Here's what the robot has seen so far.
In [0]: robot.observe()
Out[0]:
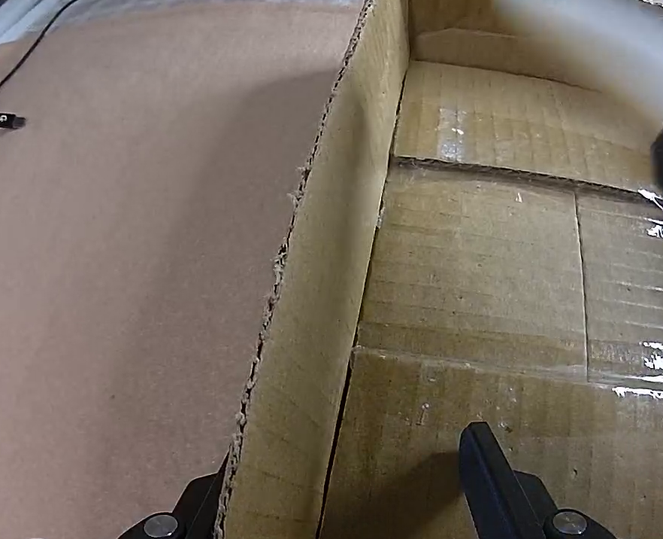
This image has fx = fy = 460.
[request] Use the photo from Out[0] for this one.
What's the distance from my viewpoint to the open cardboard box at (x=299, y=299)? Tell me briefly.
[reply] Close to 9.5 cm.
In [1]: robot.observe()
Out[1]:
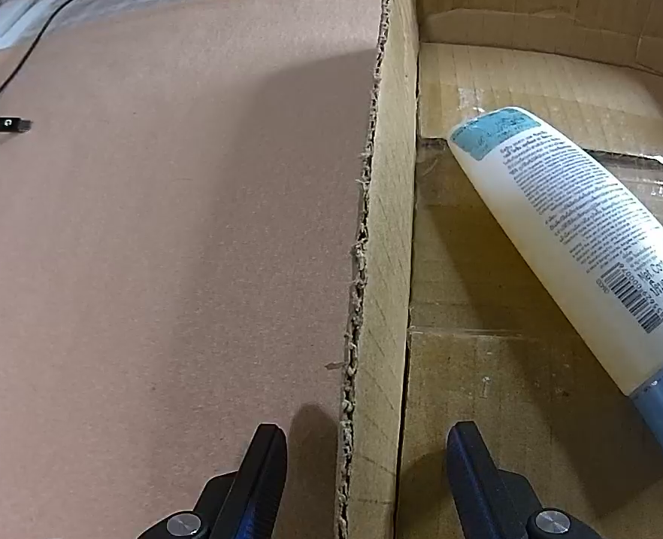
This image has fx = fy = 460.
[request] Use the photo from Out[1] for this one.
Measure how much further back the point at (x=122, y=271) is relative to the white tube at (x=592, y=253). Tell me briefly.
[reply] by 5.7 cm
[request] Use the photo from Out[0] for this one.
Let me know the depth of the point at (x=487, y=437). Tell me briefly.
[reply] Roughly 10.1 cm.
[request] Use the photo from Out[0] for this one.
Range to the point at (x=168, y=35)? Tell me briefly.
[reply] Depth: 27.4 cm.
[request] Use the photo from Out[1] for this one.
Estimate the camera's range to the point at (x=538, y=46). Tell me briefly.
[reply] Maybe 20.6 cm.
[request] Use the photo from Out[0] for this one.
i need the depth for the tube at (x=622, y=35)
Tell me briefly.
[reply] About 17.4 cm from the camera.
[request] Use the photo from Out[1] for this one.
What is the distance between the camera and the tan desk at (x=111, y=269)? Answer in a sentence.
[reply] It's roughly 17.5 cm from the lens.
